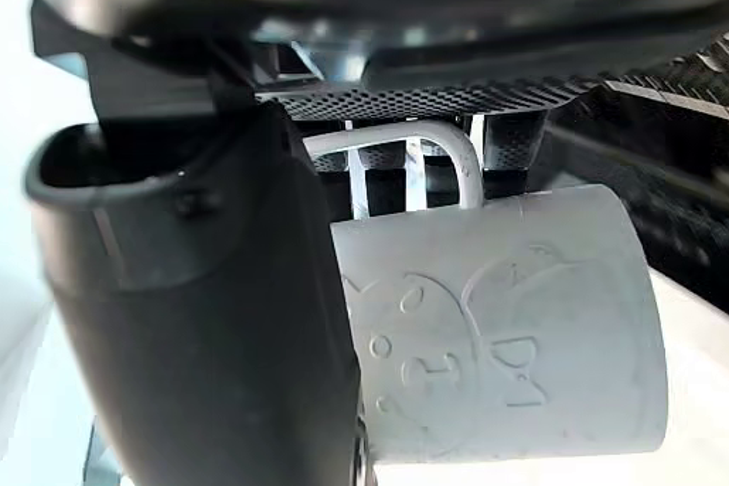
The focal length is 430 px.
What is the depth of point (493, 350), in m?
0.092
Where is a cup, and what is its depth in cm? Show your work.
Position in the image: (506, 335)
Endpoints: (485, 204), (523, 458)
Size in pixels = √((523 - 485)² + (458 - 204)²) = 257 px
Physical size ≈ 5.7 cm
Distance from the camera = focal length · physical size / size in pixels = 430 · 5.7 / 257 = 9.5 cm
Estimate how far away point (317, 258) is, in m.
0.064
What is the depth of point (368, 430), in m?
0.093
